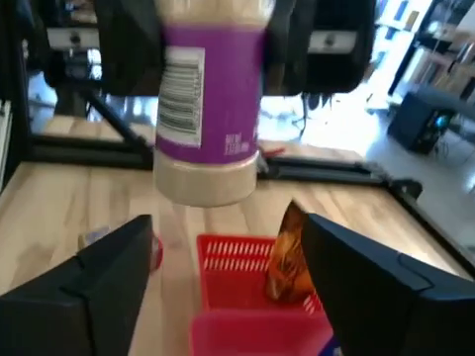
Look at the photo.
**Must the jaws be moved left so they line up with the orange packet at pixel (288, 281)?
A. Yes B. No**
B

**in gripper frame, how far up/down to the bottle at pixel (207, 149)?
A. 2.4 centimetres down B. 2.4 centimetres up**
B

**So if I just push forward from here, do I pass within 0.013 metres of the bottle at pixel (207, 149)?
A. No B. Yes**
A

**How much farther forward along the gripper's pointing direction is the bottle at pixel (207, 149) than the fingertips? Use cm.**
1.5 centimetres

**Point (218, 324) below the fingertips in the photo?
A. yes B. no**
A

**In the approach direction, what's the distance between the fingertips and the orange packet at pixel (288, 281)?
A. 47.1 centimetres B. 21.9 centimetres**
B

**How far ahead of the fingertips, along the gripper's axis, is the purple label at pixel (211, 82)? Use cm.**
1.4 centimetres

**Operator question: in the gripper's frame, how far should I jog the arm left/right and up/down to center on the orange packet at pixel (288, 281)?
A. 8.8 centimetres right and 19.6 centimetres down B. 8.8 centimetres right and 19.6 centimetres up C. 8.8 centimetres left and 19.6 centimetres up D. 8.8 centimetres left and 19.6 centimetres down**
A

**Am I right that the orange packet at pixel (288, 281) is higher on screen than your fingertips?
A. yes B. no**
B

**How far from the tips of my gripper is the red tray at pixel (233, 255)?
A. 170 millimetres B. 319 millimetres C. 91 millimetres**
B

